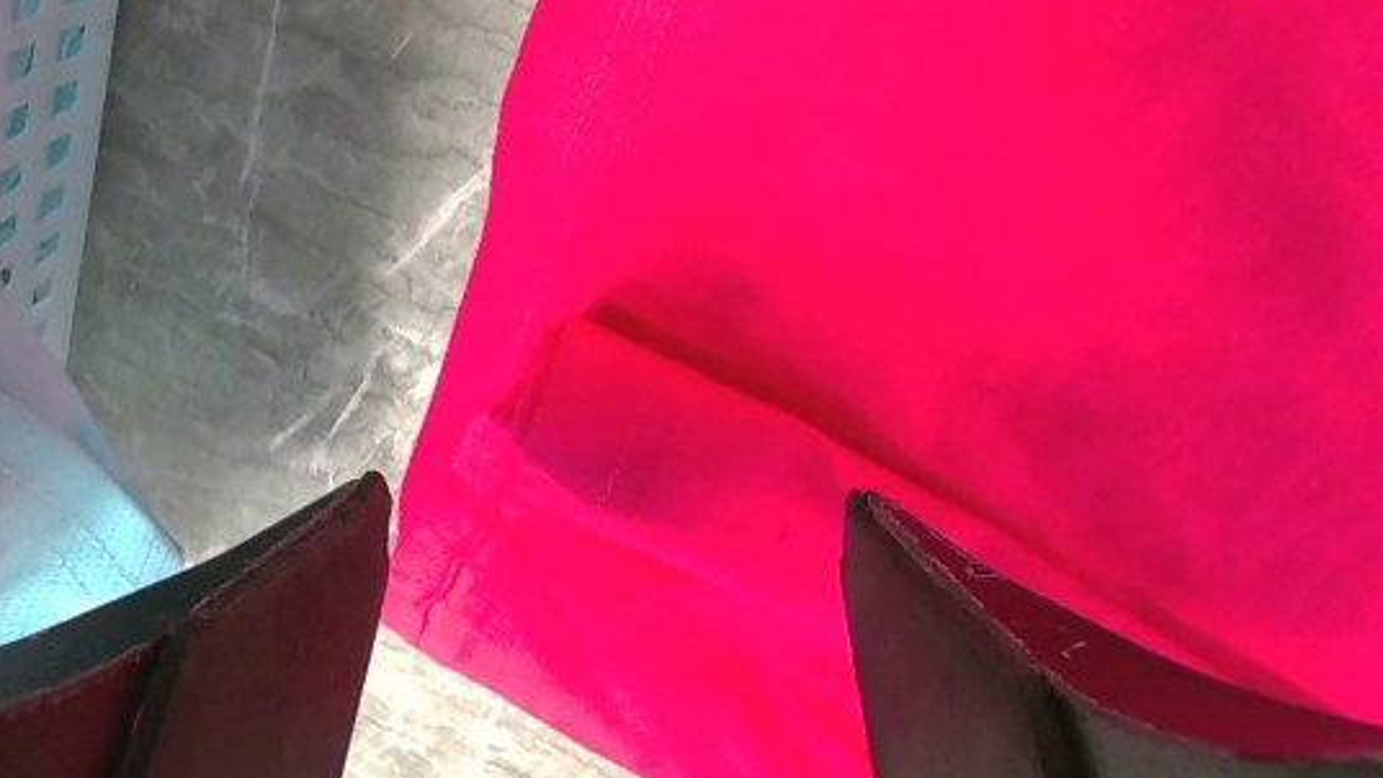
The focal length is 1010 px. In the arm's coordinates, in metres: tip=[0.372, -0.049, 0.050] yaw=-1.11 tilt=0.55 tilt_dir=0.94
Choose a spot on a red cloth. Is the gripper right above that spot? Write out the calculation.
Red cloth: pixel (992, 140)
Going straight down, the gripper lands at: (666, 429)
Error right in the image: about 0.048 m
Error up in the image: about 0.051 m
Image right, in the arm's axes = (cos(yaw), sin(yaw)) = (cos(-1.11), sin(-1.11)) = (0.445, -0.896)
Image up, in the arm's axes = (-sin(yaw), cos(yaw)) = (0.896, 0.445)
Move = error right * image right + error up * image up = 0.048 * (0.445, -0.896) + 0.051 * (0.896, 0.445) = (0.067, -0.020) m
New position = tip + move = (0.372, -0.049) + (0.067, -0.020) = (0.439, -0.069) m
Distance to move = sqrt(0.067^2 + (-0.020)^2) = 0.070 m
Lined up (within 0.02 m)? 0.070 >= 0.02, so no
